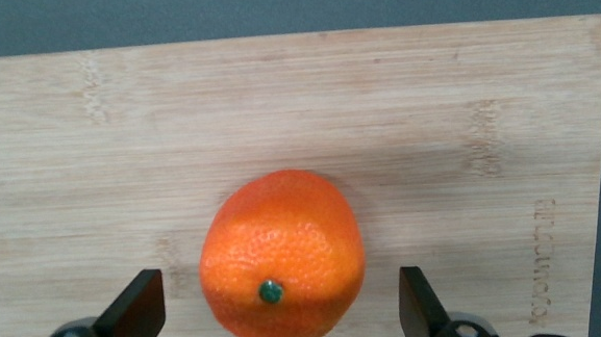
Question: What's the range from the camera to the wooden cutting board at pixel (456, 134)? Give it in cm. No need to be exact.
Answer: 19 centimetres

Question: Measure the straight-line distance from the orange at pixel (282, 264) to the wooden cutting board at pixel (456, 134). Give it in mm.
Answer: 102 millimetres

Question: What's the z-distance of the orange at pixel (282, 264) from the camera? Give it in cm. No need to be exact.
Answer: 15 centimetres

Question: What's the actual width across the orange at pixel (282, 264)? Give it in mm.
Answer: 64 millimetres

